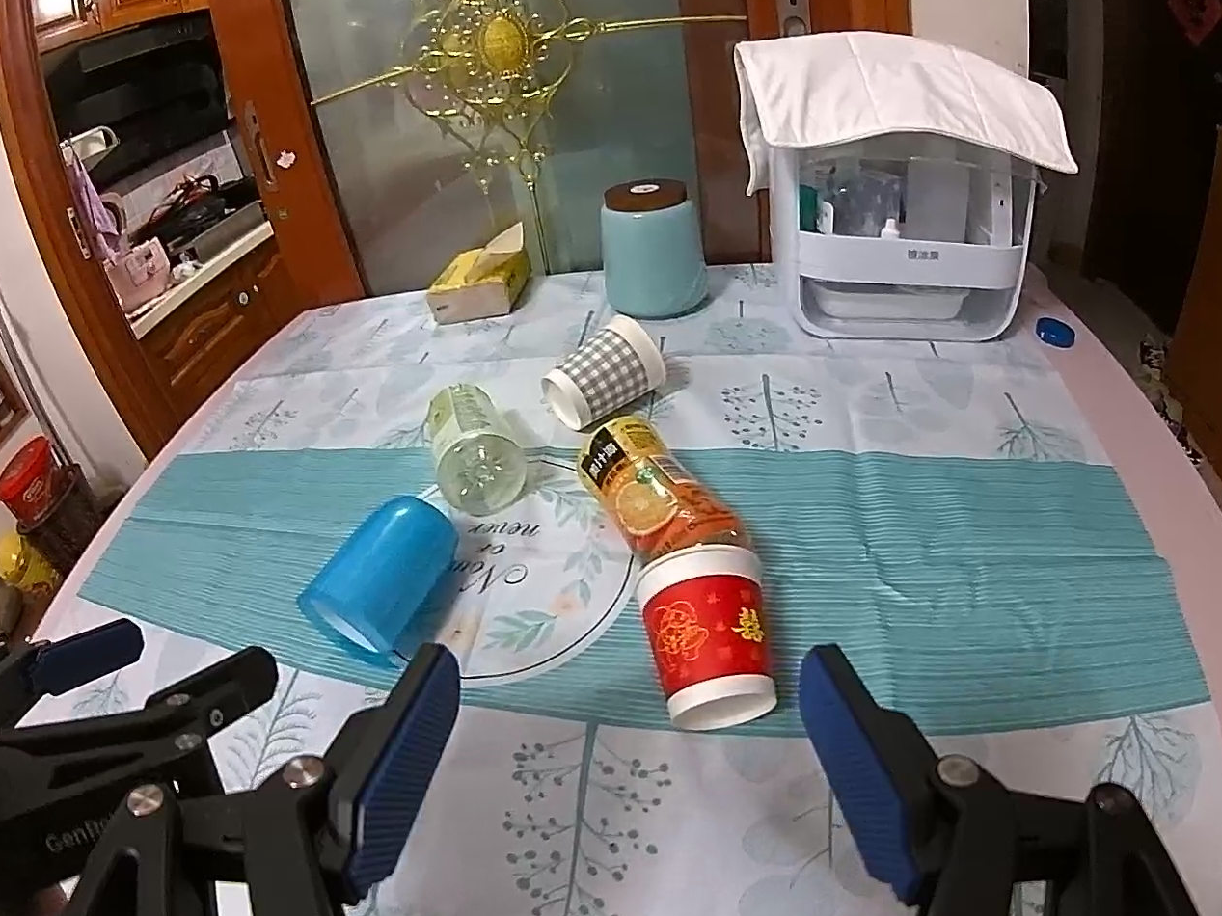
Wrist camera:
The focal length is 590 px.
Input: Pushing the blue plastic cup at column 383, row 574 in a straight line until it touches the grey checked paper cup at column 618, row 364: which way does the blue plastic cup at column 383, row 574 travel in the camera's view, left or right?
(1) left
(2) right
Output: 2
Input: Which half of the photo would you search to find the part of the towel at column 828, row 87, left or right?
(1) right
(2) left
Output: 1
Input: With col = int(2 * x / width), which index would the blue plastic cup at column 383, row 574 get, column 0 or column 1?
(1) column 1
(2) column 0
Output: 2
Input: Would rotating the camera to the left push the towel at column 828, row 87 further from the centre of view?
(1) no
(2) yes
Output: 2
